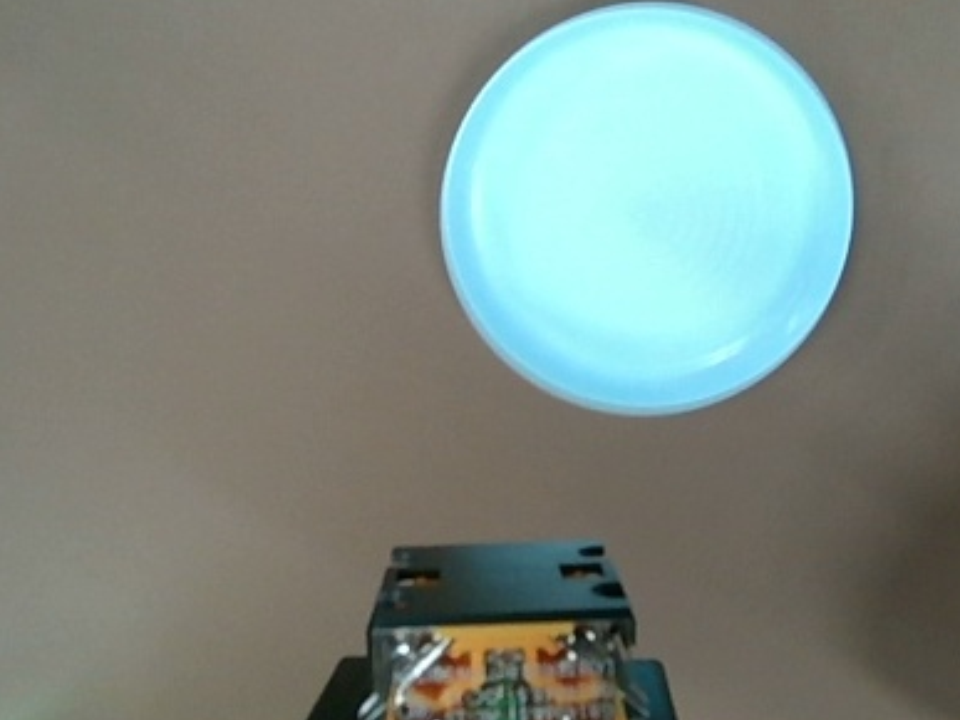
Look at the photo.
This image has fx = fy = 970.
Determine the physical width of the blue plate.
approximately 18.6cm
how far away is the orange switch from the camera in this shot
approximately 12.6cm
